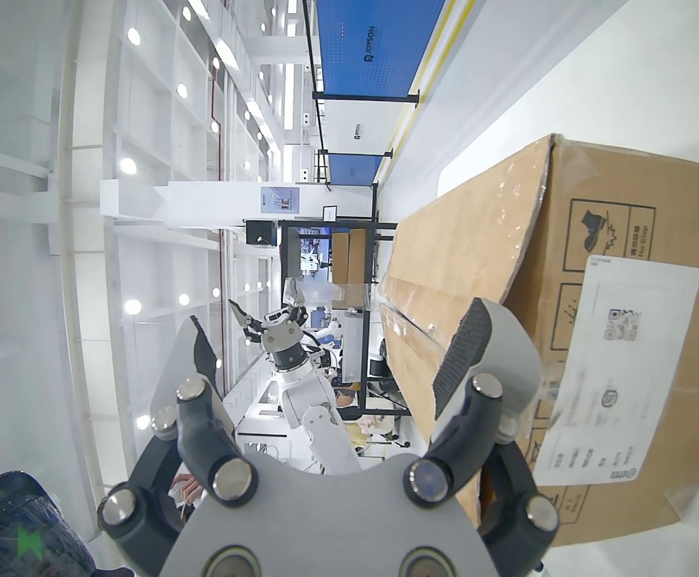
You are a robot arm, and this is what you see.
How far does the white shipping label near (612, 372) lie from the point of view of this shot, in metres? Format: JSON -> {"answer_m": 0.135}
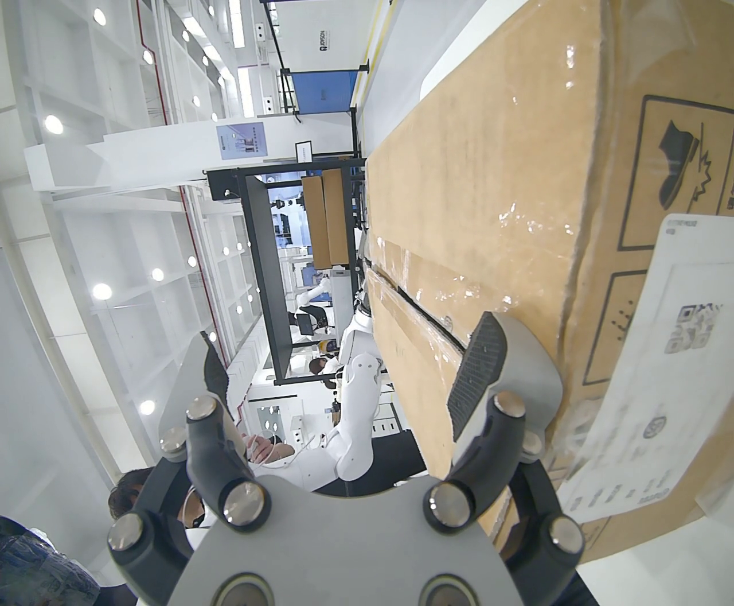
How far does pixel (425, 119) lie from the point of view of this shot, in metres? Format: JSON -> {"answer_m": 0.137}
